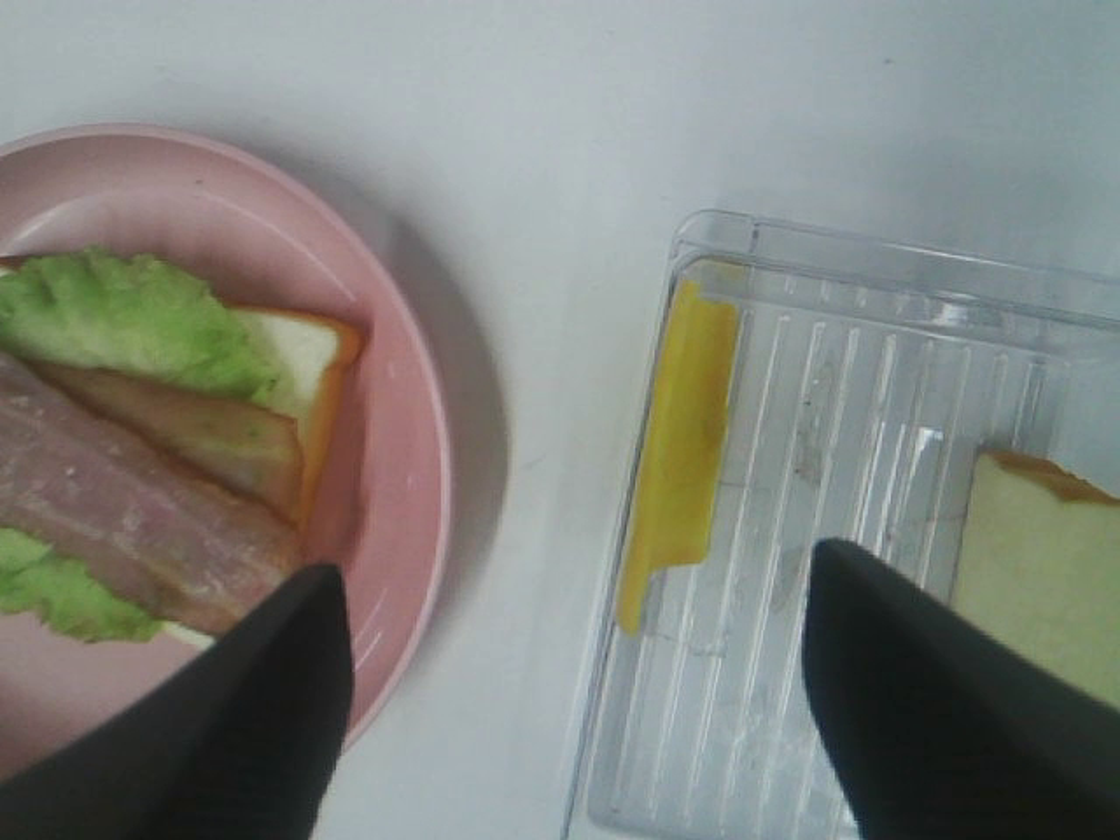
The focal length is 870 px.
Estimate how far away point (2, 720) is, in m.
0.283
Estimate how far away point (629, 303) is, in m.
0.276
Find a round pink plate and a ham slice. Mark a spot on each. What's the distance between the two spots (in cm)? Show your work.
Round pink plate: pixel (181, 196), depth: about 27.8 cm
Ham slice: pixel (196, 552), depth: about 25.2 cm
Gap across the image: about 10.8 cm
Depth gap = 27.8 - 25.2 = 2.6 cm
Distance = sqrt(gap across the image^2 + depth gap^2) = sqrt(10.8^2 + 2.6^2) = 11.1 cm
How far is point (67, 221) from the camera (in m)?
0.281
